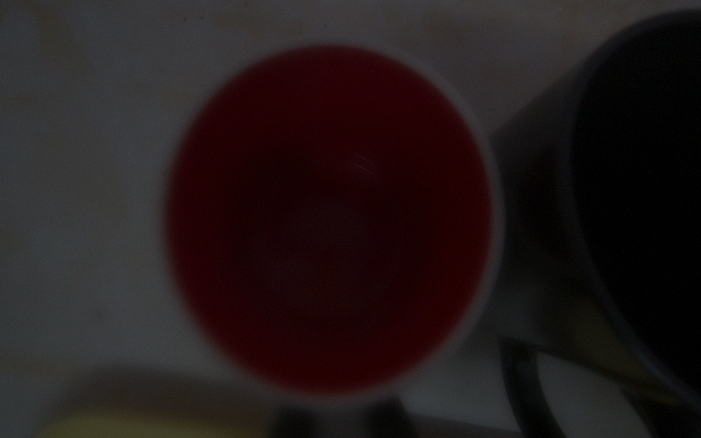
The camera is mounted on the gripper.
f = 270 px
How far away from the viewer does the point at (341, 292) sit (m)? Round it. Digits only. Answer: 0.13
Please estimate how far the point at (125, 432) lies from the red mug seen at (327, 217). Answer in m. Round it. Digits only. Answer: 0.13
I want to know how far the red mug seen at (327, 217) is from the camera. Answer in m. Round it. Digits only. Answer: 0.13
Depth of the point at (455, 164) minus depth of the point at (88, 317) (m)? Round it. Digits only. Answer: -0.05
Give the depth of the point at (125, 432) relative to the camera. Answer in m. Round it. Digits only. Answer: 0.12
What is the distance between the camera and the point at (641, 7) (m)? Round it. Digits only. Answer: 0.18
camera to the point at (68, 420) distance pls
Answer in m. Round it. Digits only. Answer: 0.11
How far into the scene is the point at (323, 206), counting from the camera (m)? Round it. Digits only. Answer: 0.13
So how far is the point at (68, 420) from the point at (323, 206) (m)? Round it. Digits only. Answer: 0.14
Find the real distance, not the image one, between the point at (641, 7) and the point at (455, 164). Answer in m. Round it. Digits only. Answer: 0.22
